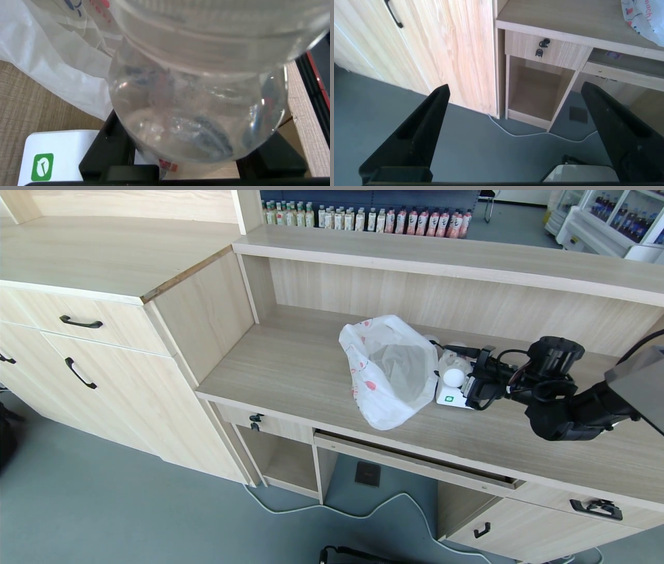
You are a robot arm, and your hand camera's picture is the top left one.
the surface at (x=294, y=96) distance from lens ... 0.273 m
